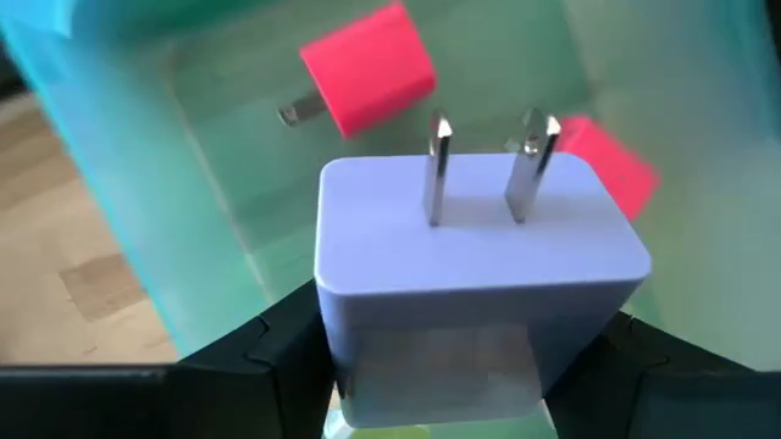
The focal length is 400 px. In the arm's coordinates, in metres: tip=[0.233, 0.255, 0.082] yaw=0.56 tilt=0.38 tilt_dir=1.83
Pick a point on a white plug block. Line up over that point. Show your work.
White plug block: pixel (467, 303)
Where the gripper would land: (429, 292)
Gap right in the picture ≈ -0.005 m, after correcting for the viewing angle (in raw pixels, the point is right of the landing spot)
Gap up in the picture ≈ 0.007 m, after correcting for the viewing angle (in raw pixels, the point is below the landing spot)
Picture right, in the arm's axes = (cos(yaw), sin(yaw)) = (cos(0.56), sin(0.56)) = (0.847, 0.531)
Picture up, in the arm's axes = (-sin(yaw), cos(yaw)) = (-0.531, 0.847)
Move = gap right × picture right + gap up × picture up = -0.005 × (0.847, 0.531) + 0.007 × (-0.531, 0.847) = (-0.008, 0.003) m
Goal = tip + move = (0.233, 0.255) + (-0.008, 0.003) = (0.225, 0.258) m
Length of the move = √((-0.008)² + 0.003²) = 0.009 m
Lined up already (within 0.02 m)? 0.009 < 0.02, so yes
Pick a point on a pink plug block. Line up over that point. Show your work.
Pink plug block: pixel (367, 61)
Where the gripper would land: (429, 292)
Gap right in the picture ≈ -0.015 m
Gap up in the picture ≈ 0.077 m
Picture right, in the arm's axes = (cos(yaw), sin(yaw)) = (cos(0.56), sin(0.56)) = (0.847, 0.531)
Picture up, in the arm's axes = (-sin(yaw), cos(yaw)) = (-0.531, 0.847)
Move = gap right × picture right + gap up × picture up = -0.015 × (0.847, 0.531) + 0.077 × (-0.531, 0.847) = (-0.054, 0.057) m
Goal = tip + move = (0.233, 0.255) + (-0.054, 0.057) = (0.179, 0.312) m
Length of the move = √((-0.054)² + 0.057²) = 0.079 m
Lined up already (within 0.02 m)? 0.079 ≥ 0.02, so no
